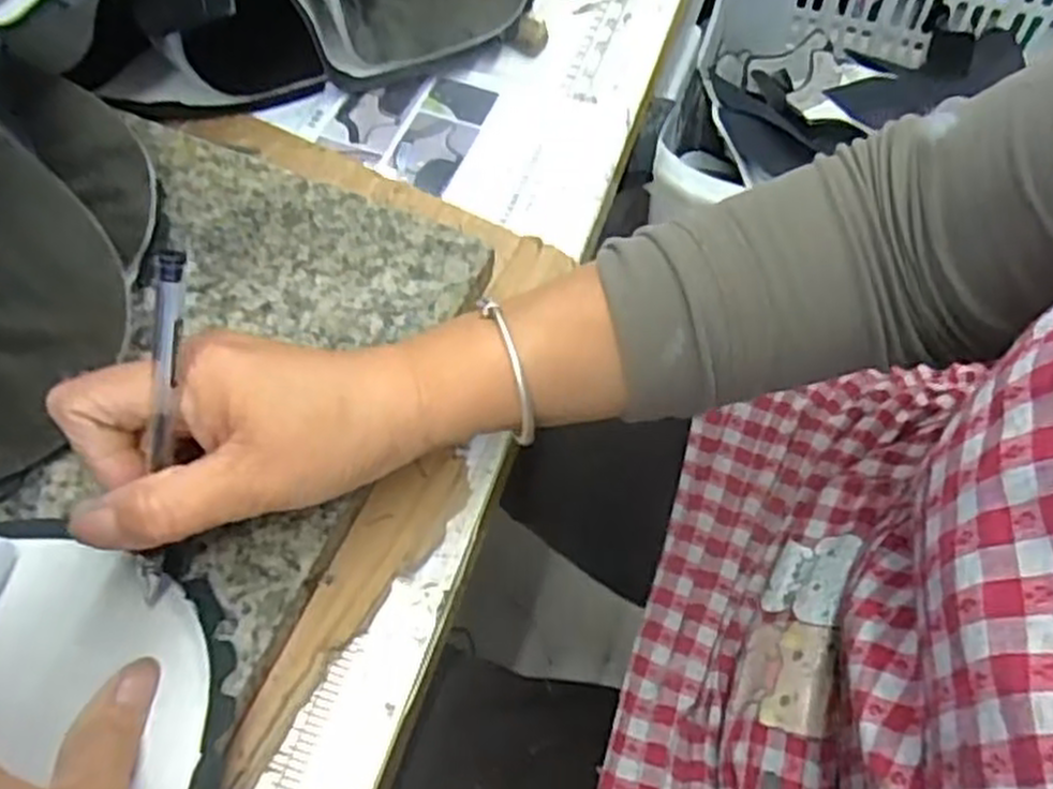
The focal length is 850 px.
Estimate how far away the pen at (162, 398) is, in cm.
29.2
